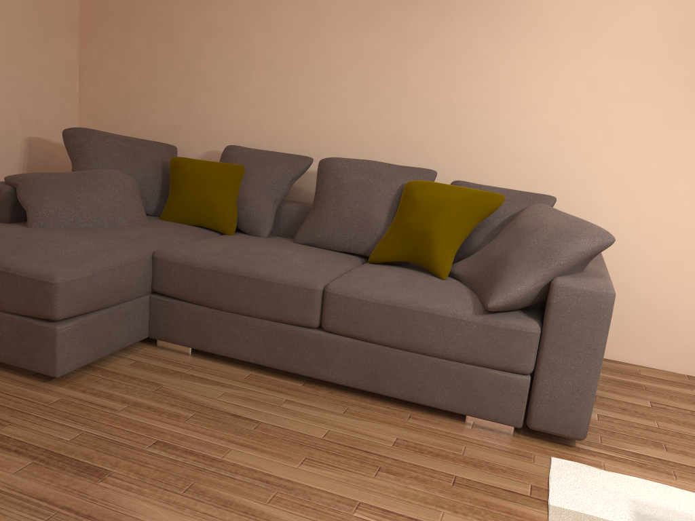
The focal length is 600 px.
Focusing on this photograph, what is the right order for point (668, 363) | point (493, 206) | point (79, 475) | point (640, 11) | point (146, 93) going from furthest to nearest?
point (146, 93), point (668, 363), point (640, 11), point (493, 206), point (79, 475)

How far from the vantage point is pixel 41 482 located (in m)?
2.07

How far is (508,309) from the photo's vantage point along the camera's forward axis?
2.70m

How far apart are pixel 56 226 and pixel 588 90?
10.6 ft

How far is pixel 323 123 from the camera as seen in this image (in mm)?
4304

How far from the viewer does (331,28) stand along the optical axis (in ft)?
13.7

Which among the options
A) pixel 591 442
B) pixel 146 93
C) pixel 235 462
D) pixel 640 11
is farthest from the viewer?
pixel 146 93

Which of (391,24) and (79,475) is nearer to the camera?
(79,475)

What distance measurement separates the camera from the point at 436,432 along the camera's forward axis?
8.90ft

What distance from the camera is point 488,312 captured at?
2.72m

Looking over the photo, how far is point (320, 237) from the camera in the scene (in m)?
3.66

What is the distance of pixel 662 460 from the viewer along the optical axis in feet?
8.78

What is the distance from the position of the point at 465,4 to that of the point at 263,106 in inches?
62.2

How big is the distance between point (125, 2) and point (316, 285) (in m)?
3.16

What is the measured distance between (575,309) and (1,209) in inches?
126

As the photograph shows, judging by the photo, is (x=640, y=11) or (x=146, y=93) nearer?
(x=640, y=11)

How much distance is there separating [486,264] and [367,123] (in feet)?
5.55

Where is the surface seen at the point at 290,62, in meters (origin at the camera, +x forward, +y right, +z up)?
(4.31, -0.41, 1.42)

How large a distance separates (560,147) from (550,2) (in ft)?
2.89

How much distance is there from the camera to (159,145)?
4.36 metres

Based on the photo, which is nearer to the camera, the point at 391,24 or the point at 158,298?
the point at 158,298

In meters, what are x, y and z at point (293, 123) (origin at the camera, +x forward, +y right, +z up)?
(4.38, -0.39, 1.00)

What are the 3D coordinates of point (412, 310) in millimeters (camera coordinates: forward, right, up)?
(2779, 302, -230)
